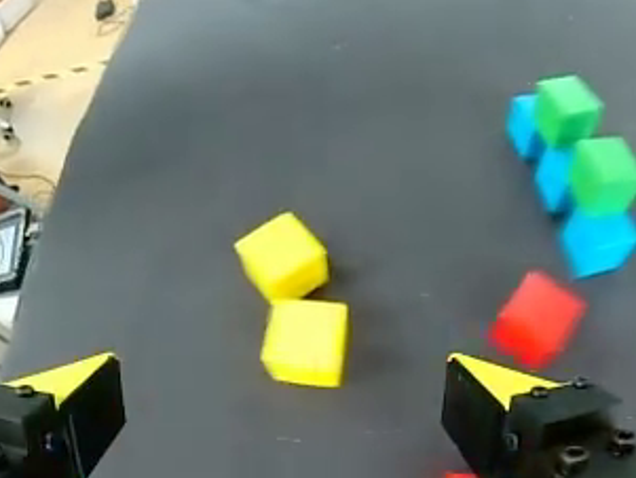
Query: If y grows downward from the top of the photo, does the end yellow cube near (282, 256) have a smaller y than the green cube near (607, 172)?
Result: No.
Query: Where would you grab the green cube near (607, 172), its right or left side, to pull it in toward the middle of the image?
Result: Left.
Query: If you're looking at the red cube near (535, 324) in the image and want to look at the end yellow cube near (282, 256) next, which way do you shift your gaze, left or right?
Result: Left.
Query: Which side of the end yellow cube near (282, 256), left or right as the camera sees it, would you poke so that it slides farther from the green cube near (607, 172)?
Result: Right.
